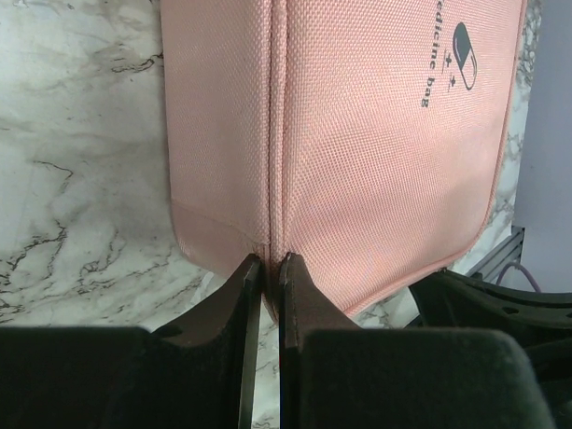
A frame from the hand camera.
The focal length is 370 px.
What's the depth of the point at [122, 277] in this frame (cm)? 19.1cm.
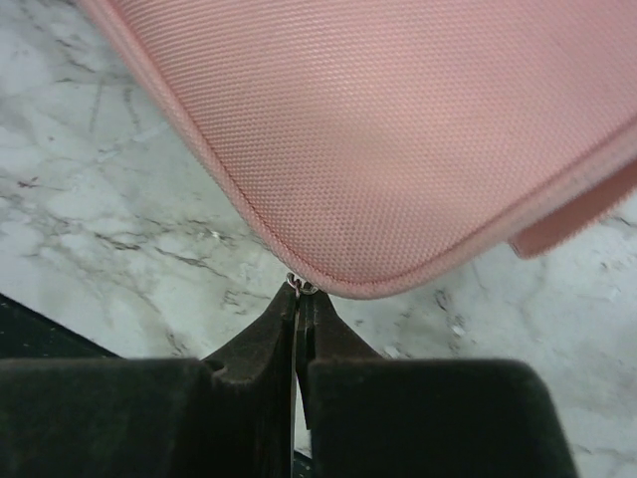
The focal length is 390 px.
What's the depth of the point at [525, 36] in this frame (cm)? 9.7cm.
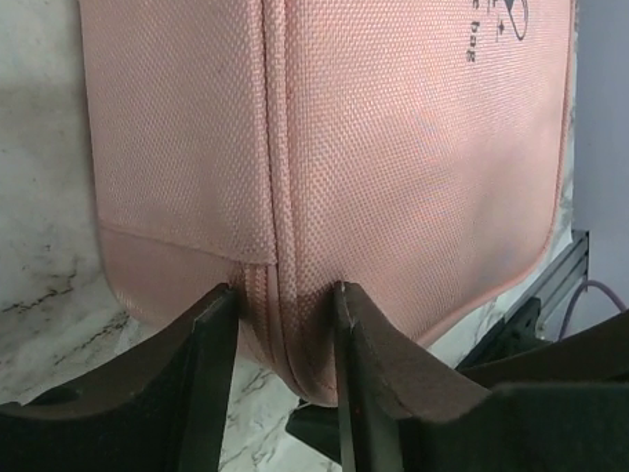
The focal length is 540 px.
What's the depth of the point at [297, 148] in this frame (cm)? 13.0cm.
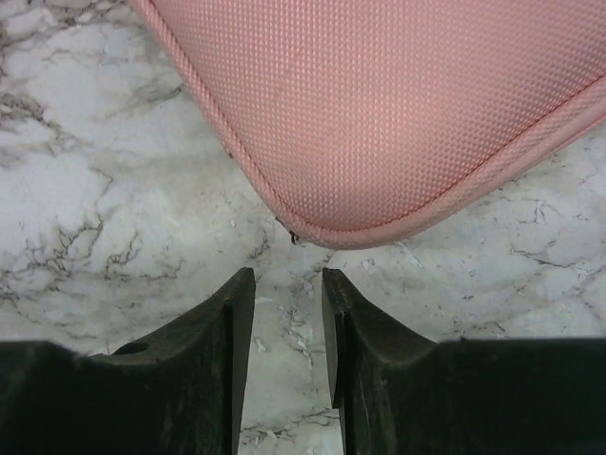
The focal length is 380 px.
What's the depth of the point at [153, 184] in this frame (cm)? 21.7cm.
